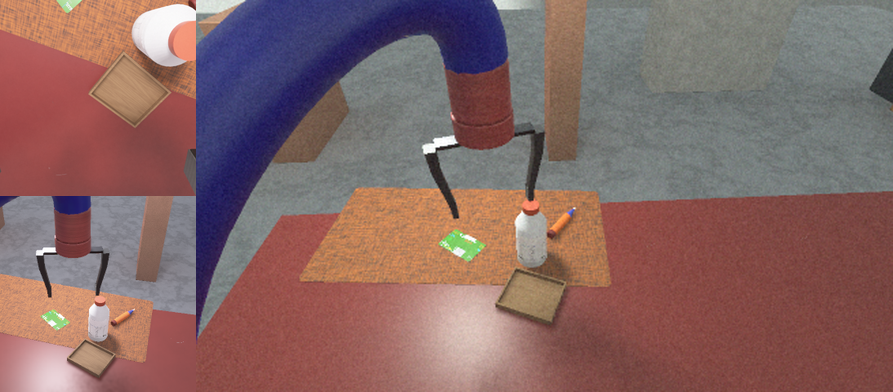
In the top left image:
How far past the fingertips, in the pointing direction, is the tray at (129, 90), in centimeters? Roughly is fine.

20 cm

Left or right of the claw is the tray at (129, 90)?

right

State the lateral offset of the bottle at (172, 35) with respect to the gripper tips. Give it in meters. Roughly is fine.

right: 0.06 m

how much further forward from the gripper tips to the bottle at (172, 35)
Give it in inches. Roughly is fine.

3 in

